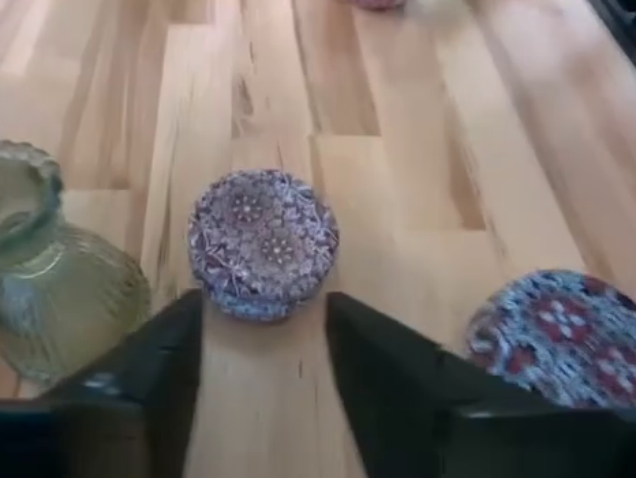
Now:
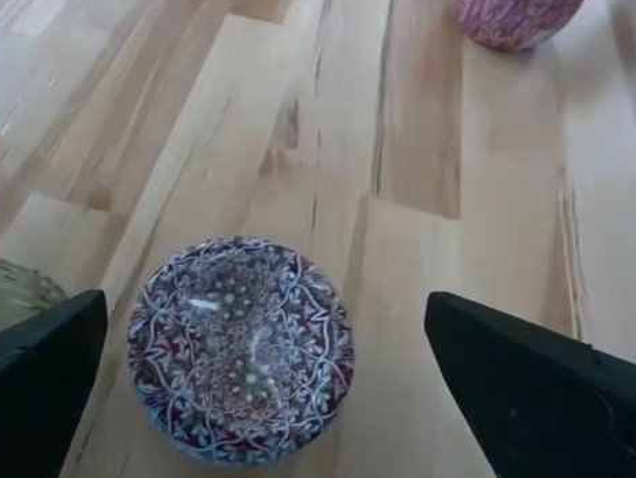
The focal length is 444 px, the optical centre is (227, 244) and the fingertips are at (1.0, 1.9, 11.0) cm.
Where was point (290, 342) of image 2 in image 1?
[294, 224]
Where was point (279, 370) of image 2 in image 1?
[292, 241]
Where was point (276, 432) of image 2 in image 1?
[303, 274]
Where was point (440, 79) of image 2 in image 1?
[342, 40]
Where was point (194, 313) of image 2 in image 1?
[228, 222]
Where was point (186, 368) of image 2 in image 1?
[235, 252]
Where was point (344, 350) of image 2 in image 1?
[329, 220]
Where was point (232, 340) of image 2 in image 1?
[258, 232]
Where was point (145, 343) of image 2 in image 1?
[204, 245]
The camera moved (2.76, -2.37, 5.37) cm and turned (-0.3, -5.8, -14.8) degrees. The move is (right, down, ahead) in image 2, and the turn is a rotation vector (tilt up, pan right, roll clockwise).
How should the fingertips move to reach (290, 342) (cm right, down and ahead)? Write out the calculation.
Same point in image 1: (294, 224)
Lens distortion: small
Without the rotation = (294, 224) rotated by (0.3, 5.8, 14.8) degrees = (344, 245)
Parallax in y = 245 − 342 = -97 px
Pixels from centre = 245 − 244 = 1 px
Depth = (focal length × move down − pixels from centre × move ahead) / parallax = (444 × (-2.37) − 1 × 5.37) / (-97) = (-1052.28 − 5.37) / (-97) = -1057.65 / (-97) = 10.9 cm
Right of the camera = (x − centre x) × depth / focal length = (290 − 227) × 10.9 / 444 = 1.5 cm
Down from the camera = (y − centre y) × depth / focal length = (342 − 244) × 10.9 / 444 = 2.4 cm
Offset = (right, down, depth) − fingertips = (1.5, 2.4, 10.9) − (1.0, 1.9, 11.0) = (0.5, 0.5, -0.1) cm
Is that point where the fingertips would close? yes
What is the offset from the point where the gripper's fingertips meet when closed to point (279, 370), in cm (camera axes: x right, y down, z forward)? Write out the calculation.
Same point in image 1: (292, 241)
Lens distortion: small
Without the rotation = (292, 241) rotated by (0.3, 5.8, 14.8) degrees = (337, 262)
Parallax in y = 262 − 370 = -108 px
Pixels from centre = 262 − 244 = 18 px
Depth = (focal length × move down − pixels from centre × move ahead) / parallax = (444 × (-2.37) − 18 × 5.37) / (-108) = (-1052.28 − 96.66) / (-108) = -1148.94 / (-108) = 10.6 cm
Right of the camera = (x − centre x) × depth / focal length = (279 − 227) × 10.6 / 444 = 1.2 cm
Down from the camera = (y − centre y) × depth / focal length = (370 − 244) × 10.6 / 444 = 3.0 cm
Offset = (right, down, depth) − fingertips = (1.2, 3.0, 10.6) − (1.0, 1.9, 11.0) = (0.2, 1.1, -0.4) cm
Is that point where the fingertips would close? yes
